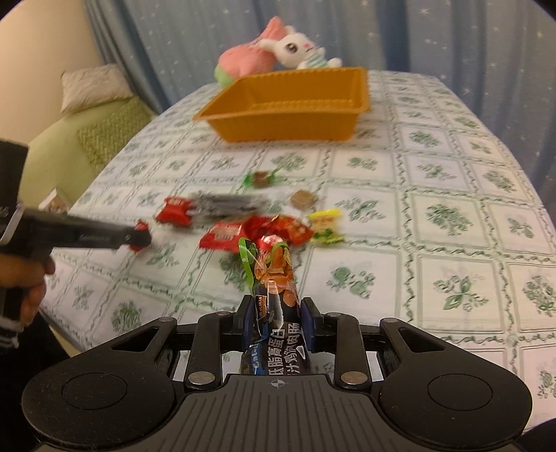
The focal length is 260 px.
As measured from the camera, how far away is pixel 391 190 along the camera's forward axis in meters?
0.28

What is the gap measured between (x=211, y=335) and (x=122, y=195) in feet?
1.36

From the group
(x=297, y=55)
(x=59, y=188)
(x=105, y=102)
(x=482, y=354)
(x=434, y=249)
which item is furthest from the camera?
(x=105, y=102)

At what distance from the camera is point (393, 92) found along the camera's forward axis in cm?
47.3

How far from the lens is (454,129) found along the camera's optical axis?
0.34 m

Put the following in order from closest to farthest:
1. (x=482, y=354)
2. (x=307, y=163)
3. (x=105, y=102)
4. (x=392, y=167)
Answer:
(x=482, y=354) → (x=392, y=167) → (x=307, y=163) → (x=105, y=102)

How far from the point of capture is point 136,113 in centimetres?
113.5

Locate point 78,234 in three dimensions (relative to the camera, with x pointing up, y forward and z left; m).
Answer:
(0.005, 0.149, 0.145)

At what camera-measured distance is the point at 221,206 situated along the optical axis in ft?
0.88

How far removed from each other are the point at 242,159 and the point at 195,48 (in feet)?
3.21

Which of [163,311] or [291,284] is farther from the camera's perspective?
[163,311]

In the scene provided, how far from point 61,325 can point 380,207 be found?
41.3cm

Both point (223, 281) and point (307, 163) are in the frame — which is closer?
point (223, 281)

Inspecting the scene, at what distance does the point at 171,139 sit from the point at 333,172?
376 millimetres

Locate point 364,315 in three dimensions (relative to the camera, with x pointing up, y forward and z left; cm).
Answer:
(-5.9, 19.0, -6.8)

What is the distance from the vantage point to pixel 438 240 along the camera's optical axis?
219mm

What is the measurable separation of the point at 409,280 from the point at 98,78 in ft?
5.51

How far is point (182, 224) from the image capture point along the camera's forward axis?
287 millimetres

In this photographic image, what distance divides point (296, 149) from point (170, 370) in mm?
348

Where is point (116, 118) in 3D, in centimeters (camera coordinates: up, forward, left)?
(64.0, 105.6, 84.4)

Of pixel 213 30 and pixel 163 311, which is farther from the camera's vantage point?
pixel 213 30

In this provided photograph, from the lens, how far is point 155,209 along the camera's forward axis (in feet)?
1.11

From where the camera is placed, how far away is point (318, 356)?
0.16 metres
